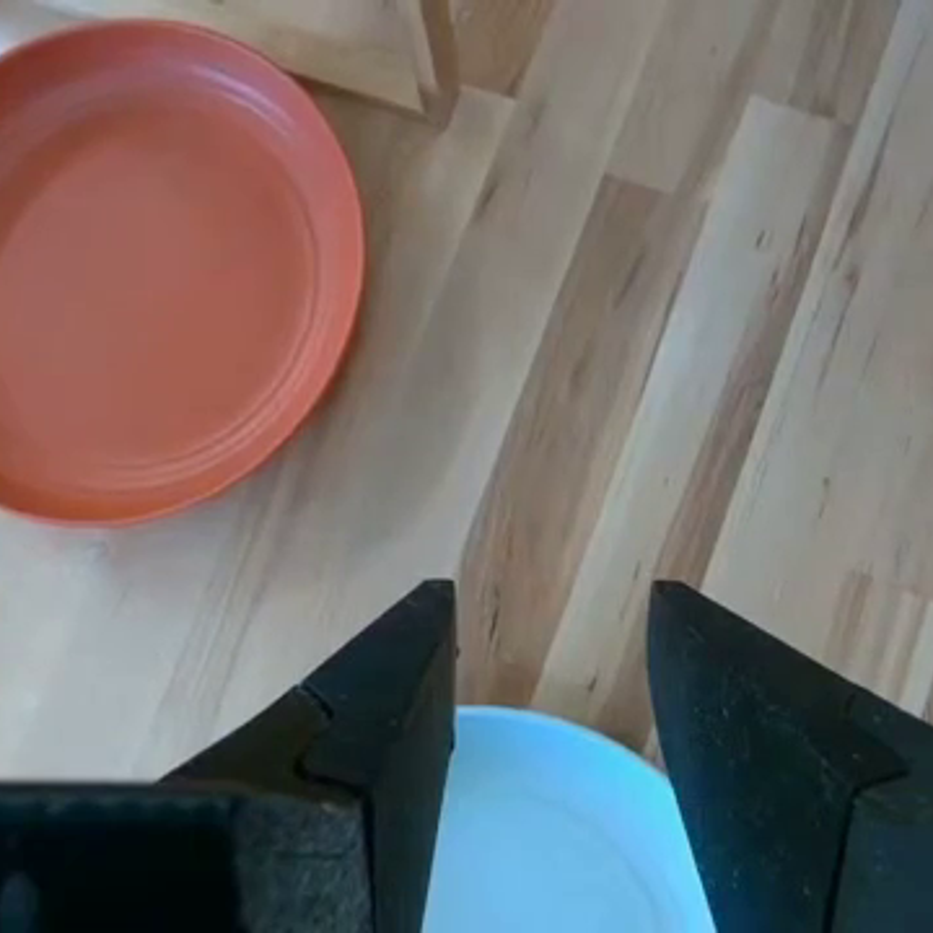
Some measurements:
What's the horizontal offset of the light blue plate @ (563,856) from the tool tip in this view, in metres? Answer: Roughly 0.018 m right for the light blue plate @ (563,856).
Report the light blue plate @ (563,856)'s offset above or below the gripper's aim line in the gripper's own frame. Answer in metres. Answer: For the arm to point straight at the light blue plate @ (563,856), its up/down shift in the end effector's frame is 0.178 m down.
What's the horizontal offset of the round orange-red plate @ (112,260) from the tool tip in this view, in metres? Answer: Roughly 0.162 m left for the round orange-red plate @ (112,260).
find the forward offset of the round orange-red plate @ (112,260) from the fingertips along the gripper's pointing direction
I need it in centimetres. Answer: Around 25.2 cm forward.
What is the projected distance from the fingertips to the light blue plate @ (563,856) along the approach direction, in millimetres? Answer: About 140 mm.
